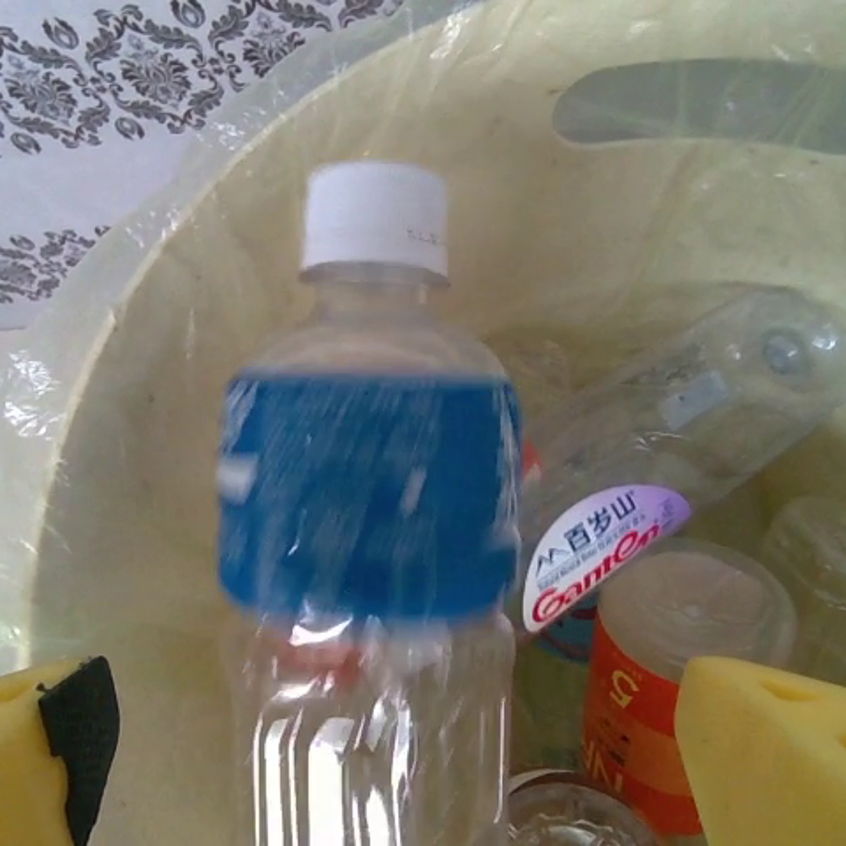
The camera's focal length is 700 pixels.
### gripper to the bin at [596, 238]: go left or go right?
For the bin at [596, 238], it's right.

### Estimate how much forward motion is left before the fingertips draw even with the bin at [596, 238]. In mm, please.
Close to 174 mm.

